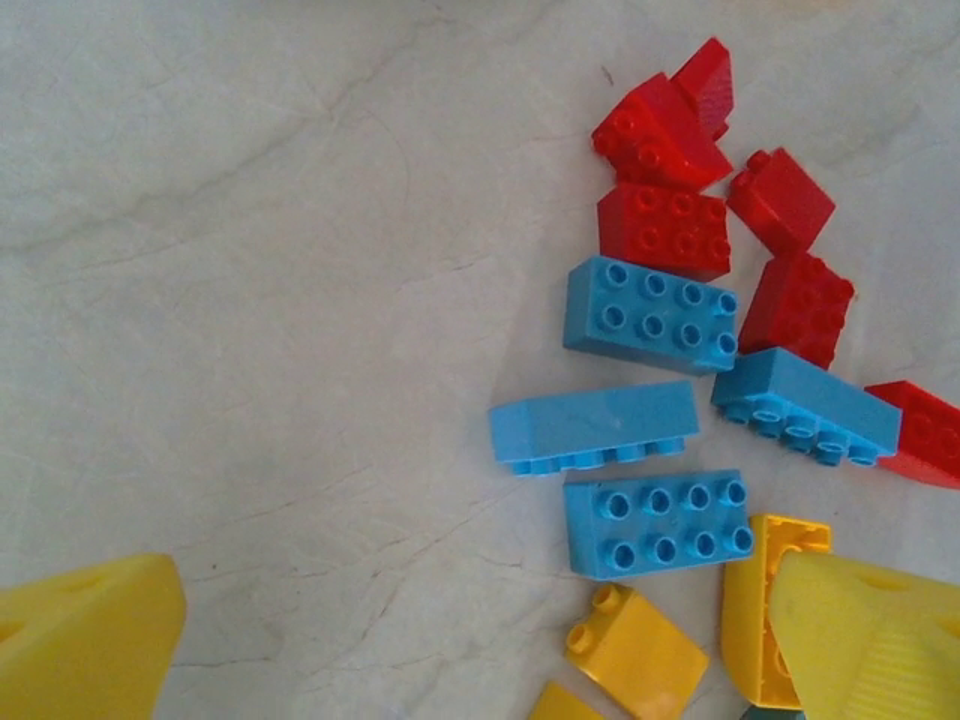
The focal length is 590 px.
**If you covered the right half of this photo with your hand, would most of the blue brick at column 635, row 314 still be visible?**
no

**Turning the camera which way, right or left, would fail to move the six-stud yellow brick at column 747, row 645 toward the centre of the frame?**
left

